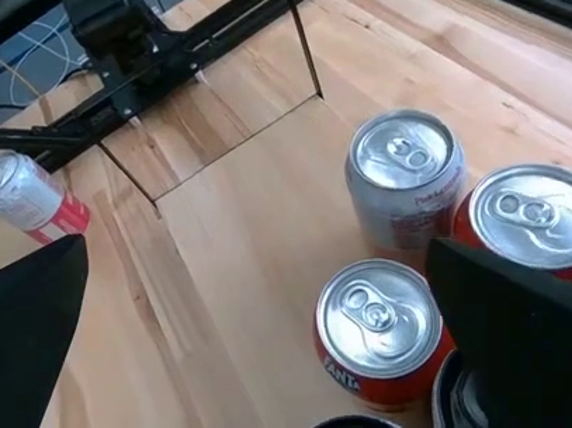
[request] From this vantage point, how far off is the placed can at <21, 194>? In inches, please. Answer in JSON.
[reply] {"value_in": 18.0}
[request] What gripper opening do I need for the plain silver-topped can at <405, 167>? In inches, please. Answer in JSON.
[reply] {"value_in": 2.4}
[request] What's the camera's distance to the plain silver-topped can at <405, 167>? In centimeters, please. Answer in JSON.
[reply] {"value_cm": 24.5}
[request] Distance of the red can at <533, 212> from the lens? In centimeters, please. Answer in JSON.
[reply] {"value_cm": 20.5}
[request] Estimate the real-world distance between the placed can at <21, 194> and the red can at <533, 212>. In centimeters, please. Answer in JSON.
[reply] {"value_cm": 42.7}
